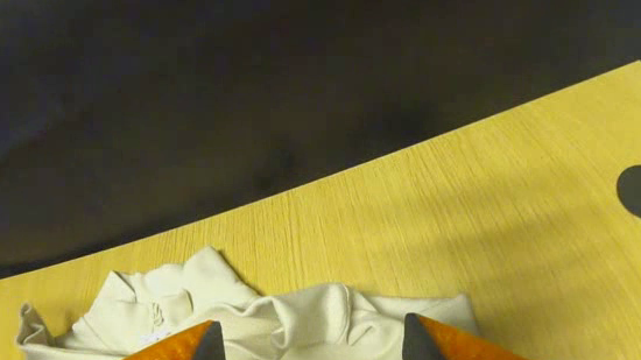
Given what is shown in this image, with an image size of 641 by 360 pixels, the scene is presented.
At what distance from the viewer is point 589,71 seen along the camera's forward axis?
0.32 m

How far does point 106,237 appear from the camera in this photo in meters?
0.38

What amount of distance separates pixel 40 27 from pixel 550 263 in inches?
16.93

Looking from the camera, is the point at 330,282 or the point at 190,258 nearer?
the point at 330,282

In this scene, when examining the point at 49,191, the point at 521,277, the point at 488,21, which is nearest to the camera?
the point at 521,277

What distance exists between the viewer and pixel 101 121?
27.5 cm

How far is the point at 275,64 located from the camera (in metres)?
0.27

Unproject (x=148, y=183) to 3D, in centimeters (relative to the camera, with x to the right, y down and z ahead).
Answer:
(-16.6, 0.5, 33.5)

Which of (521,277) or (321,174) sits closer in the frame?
(521,277)

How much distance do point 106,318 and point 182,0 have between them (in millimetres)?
336

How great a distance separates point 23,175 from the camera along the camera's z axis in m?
0.29

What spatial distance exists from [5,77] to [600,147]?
1.729 ft

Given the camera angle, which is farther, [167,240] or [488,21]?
[167,240]

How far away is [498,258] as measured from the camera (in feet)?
0.82

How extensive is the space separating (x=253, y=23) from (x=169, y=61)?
71 millimetres

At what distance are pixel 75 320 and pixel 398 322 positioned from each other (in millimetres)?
354

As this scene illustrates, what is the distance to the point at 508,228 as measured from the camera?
26.2cm

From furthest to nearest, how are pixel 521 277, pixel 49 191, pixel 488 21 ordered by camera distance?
pixel 49 191 > pixel 488 21 > pixel 521 277

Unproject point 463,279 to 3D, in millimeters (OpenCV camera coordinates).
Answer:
(104, 82, 250)

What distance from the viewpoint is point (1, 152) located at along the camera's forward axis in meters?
0.27

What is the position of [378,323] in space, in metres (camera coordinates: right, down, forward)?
(0.040, 0.111, 0.237)

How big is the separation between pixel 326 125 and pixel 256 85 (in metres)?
0.08

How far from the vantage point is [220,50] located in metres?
0.26
